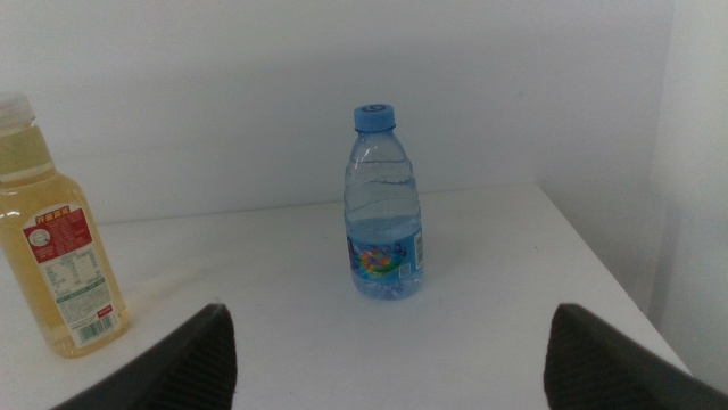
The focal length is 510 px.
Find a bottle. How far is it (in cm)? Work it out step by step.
Position in the image: (382, 220)
Edge pixels: (375, 105), (388, 298)
Apparent span = sqrt((388 - 375)^2 + (298 - 105)^2) = 193 px
Real span ≈ 16.4 cm
Depth = focal length * real span / apparent span = 510 * 16.4 / 193 = 43.3 cm
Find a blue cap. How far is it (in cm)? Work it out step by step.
Position in the image: (372, 115)
Edge pixels: (355, 120), (394, 116)
Apparent span = sqrt((394 - 355)^2 + (120 - 116)^2) = 39 px
Real span ≈ 3.0 cm
Depth = focal length * real span / apparent span = 510 * 3.0 / 39 = 39.2 cm
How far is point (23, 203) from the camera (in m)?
0.366
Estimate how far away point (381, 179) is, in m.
0.405
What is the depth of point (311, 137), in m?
0.631
